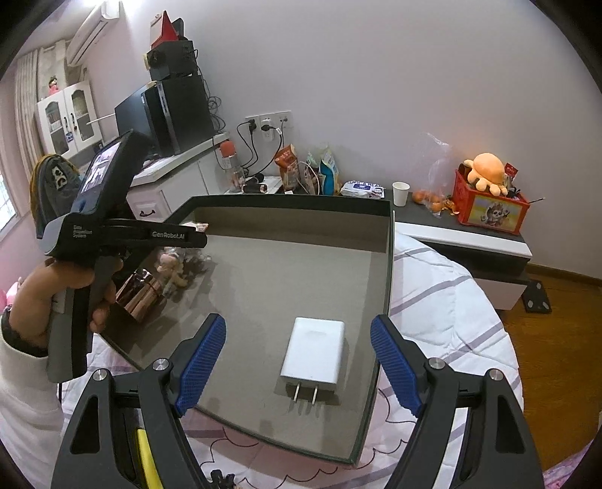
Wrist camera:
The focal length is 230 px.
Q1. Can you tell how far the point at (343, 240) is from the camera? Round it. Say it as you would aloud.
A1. twenty-seven centimetres

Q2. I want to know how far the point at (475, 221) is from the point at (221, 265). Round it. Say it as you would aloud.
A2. ninety-four centimetres

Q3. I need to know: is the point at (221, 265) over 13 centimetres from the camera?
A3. yes

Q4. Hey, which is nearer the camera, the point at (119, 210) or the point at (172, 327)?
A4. the point at (119, 210)

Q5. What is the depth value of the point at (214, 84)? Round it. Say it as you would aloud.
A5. ninety-one centimetres

